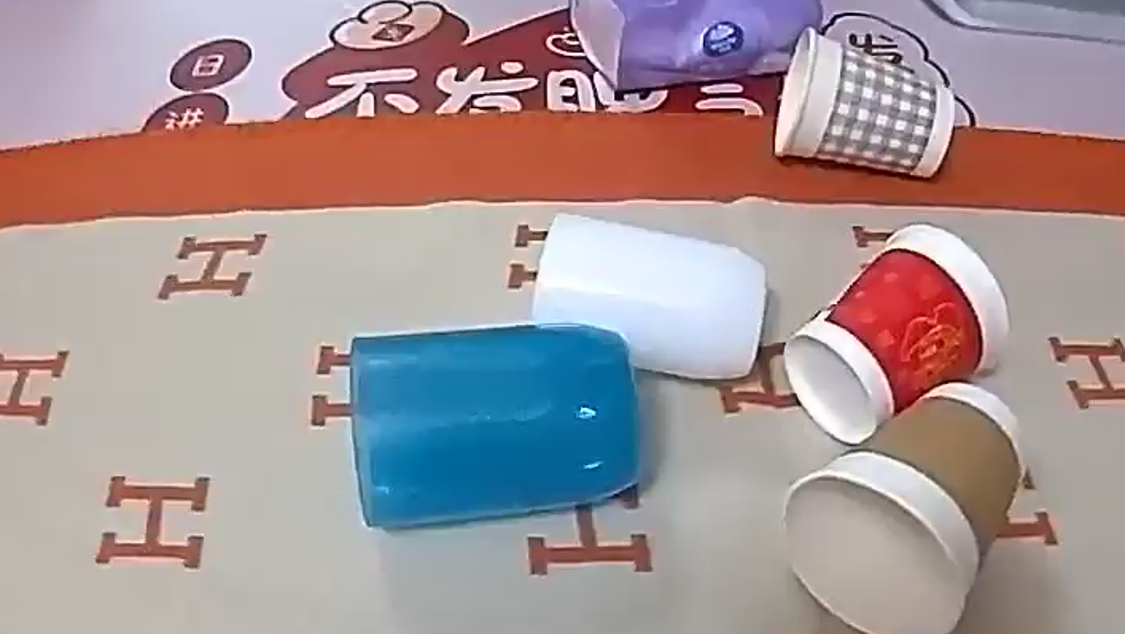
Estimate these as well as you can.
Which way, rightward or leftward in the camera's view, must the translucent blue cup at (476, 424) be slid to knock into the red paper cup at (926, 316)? Rightward.
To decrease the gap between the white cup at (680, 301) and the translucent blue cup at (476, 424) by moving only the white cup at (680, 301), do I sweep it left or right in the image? Left.
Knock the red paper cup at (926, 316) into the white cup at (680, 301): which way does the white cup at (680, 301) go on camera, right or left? Left.
